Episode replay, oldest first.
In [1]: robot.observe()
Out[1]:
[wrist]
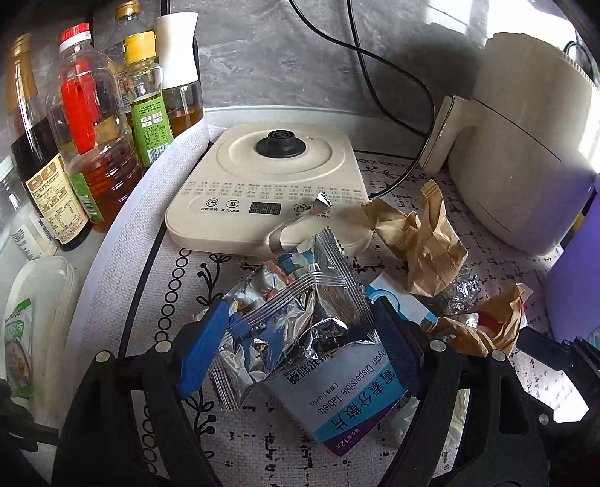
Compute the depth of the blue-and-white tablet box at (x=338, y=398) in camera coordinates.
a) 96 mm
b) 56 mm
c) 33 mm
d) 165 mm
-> a)
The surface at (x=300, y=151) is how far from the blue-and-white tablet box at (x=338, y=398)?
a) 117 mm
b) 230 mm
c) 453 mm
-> b)
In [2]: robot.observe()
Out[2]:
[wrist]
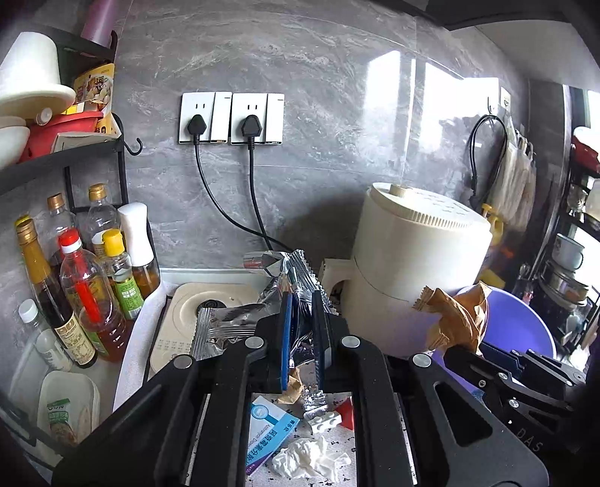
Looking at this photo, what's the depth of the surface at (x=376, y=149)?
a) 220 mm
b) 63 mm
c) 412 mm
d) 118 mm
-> c)
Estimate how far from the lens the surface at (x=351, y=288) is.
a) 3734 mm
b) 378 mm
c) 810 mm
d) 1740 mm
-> b)
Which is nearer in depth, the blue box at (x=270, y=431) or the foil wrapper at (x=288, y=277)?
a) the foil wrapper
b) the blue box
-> a)
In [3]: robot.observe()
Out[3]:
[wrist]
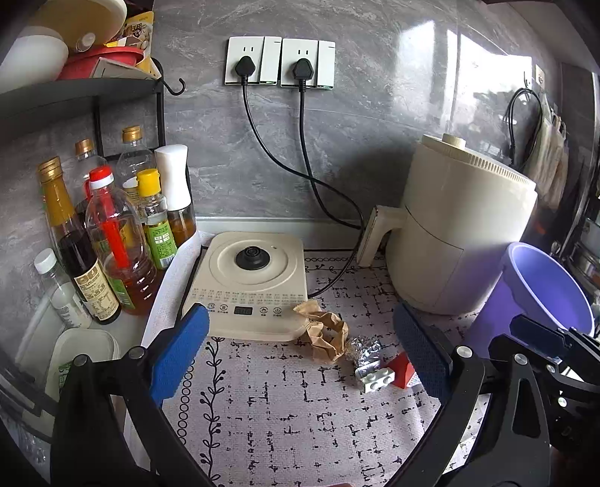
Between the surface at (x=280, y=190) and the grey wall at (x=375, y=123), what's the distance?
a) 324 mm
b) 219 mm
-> b)
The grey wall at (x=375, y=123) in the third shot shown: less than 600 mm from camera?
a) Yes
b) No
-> a)
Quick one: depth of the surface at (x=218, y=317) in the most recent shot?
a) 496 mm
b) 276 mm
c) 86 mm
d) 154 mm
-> b)
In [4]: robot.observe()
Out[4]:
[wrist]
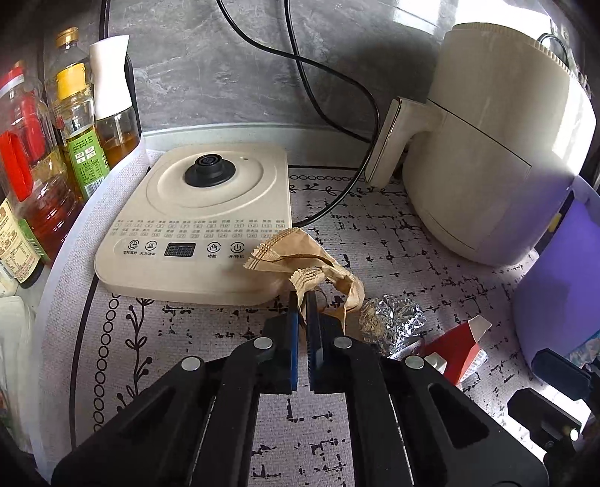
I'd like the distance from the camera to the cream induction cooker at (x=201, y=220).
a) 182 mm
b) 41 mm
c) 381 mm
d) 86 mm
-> a)
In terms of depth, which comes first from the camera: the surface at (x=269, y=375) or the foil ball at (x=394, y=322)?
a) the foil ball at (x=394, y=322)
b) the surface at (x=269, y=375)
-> b)
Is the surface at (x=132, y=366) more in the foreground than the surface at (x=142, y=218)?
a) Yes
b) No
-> a)
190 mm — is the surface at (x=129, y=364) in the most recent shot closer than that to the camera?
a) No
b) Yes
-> b)
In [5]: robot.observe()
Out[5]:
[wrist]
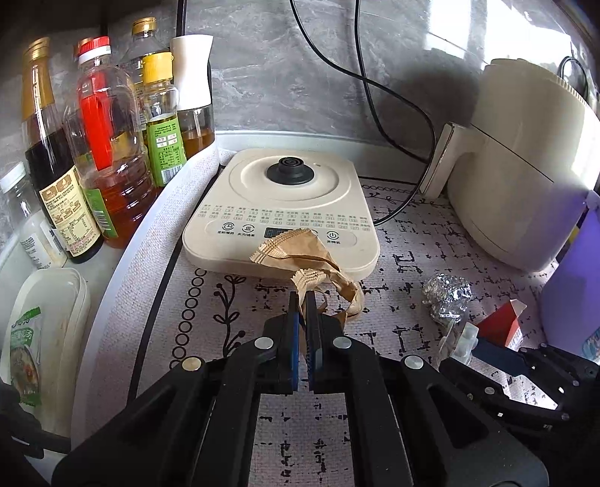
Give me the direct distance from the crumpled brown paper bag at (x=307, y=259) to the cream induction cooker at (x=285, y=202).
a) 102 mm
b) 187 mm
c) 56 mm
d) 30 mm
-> a)
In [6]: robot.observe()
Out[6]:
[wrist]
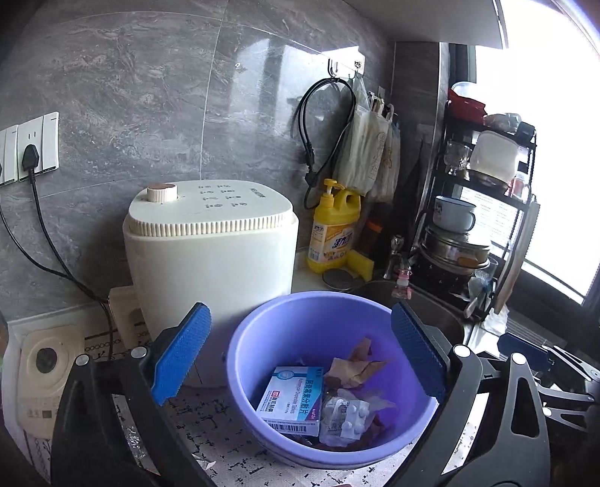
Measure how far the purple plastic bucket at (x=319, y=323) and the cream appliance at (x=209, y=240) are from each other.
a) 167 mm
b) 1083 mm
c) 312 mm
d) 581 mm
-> a)
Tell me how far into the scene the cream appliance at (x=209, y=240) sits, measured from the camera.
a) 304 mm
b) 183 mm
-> b)
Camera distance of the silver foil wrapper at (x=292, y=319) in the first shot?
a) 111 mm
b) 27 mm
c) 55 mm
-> a)
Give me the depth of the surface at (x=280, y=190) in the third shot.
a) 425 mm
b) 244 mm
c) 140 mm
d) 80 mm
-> a)
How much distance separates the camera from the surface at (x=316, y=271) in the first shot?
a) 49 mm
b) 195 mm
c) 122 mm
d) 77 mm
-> c)
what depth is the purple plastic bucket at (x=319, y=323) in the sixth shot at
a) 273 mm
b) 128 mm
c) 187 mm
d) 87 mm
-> a)
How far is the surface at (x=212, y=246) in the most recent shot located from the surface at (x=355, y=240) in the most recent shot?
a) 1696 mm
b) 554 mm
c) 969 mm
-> b)
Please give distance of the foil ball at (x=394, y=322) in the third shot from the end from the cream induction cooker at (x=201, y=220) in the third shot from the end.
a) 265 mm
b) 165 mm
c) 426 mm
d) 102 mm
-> b)
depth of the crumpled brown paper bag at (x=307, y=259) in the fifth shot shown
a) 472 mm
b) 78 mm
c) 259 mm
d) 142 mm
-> d)
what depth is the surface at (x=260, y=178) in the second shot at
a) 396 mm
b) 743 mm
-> a)
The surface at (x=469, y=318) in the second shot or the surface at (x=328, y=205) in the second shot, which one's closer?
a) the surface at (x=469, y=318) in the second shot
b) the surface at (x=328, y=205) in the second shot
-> a)
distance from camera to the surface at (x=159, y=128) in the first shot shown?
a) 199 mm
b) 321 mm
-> a)
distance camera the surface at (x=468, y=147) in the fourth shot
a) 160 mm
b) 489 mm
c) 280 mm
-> a)
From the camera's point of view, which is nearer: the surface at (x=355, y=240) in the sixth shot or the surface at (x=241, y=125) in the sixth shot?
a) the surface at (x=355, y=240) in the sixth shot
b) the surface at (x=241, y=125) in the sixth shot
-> b)
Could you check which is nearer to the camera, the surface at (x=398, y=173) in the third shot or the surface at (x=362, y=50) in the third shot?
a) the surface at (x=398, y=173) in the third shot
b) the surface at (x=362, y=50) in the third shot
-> b)
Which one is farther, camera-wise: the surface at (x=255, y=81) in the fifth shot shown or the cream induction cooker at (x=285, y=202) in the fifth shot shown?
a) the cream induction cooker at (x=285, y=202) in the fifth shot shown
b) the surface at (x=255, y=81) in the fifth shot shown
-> b)
